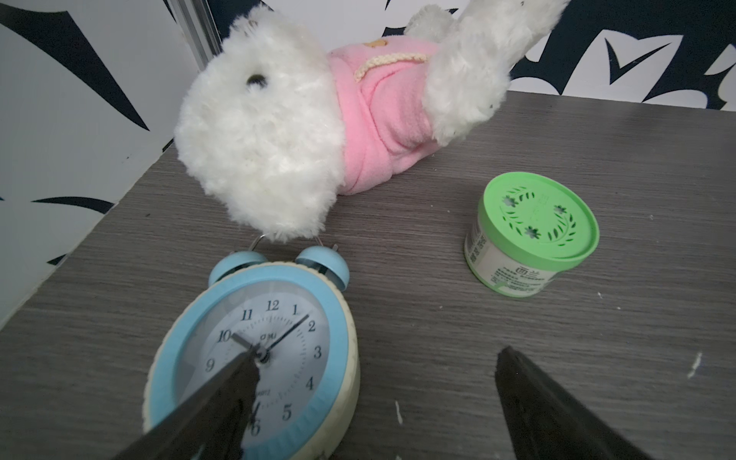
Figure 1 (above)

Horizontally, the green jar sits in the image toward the right.
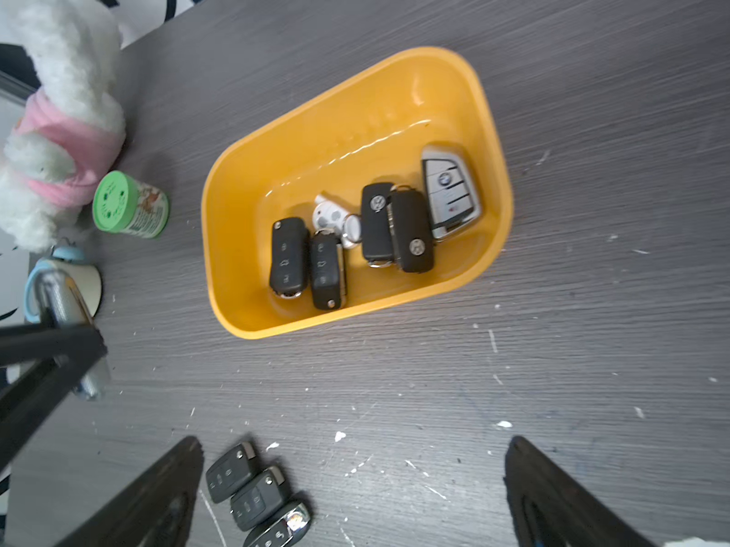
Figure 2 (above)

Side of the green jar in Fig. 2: left.
